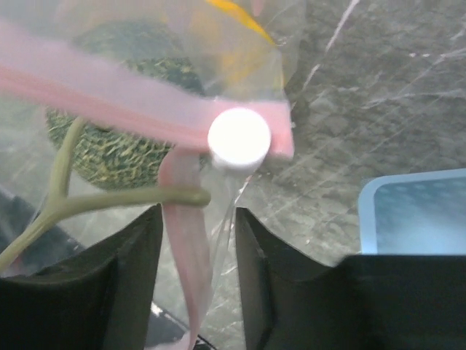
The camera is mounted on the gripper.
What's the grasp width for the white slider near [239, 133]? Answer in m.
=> 0.016m
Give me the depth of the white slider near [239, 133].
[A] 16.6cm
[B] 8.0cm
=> [B] 8.0cm
